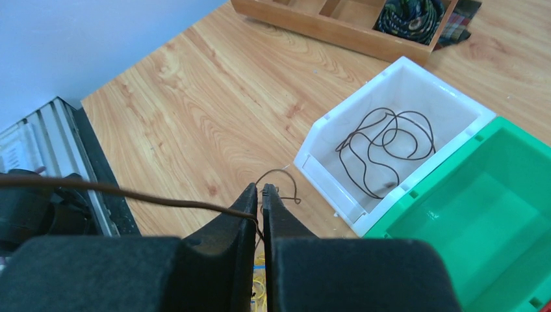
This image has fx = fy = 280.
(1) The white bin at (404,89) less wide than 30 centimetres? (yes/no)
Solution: Yes.
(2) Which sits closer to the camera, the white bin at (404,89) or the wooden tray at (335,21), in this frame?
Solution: white bin
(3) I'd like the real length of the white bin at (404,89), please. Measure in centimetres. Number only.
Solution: 18.7
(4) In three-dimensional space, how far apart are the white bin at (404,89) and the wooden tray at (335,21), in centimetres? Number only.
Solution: 15.3
